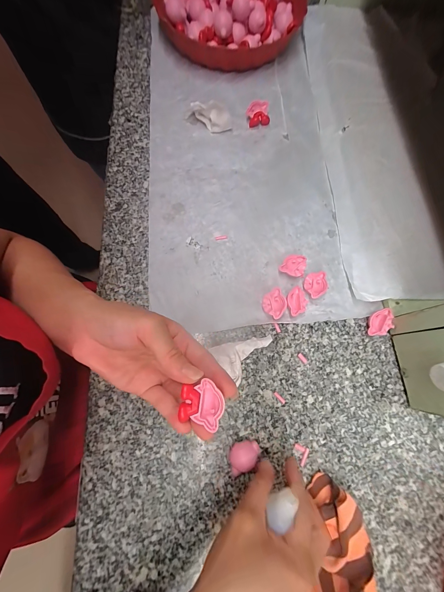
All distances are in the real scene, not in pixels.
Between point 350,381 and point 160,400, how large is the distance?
0.223 metres

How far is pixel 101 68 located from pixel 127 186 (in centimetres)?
57.9

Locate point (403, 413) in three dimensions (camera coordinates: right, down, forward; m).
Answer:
(0.211, 0.137, 0.279)

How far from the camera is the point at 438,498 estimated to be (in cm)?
25.8

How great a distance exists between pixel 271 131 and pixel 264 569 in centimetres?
50.1

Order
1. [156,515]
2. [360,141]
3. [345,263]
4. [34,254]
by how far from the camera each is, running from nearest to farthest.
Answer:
1. [156,515]
2. [34,254]
3. [345,263]
4. [360,141]

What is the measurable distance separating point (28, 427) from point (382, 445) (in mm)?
358

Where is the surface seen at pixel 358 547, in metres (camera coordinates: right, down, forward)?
(0.126, 0.233, 0.222)

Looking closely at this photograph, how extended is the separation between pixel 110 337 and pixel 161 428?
14.2 centimetres

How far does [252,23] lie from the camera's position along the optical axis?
0.383m

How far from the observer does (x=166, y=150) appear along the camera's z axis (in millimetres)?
361

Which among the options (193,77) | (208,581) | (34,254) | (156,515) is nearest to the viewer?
(208,581)

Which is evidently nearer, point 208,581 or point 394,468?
point 208,581

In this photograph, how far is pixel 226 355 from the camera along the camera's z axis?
273 millimetres

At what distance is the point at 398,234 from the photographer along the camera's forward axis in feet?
1.023

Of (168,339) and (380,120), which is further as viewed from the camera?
(380,120)

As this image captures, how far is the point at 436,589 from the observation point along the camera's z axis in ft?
0.778

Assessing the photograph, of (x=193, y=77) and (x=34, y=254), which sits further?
(x=193, y=77)

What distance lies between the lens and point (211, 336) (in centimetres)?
29.2

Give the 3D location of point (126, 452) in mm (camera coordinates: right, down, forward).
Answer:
(-103, 168, 257)

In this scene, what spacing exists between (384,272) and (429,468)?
0.738ft

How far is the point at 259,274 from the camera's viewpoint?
315 mm

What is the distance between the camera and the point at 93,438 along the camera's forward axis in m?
0.259
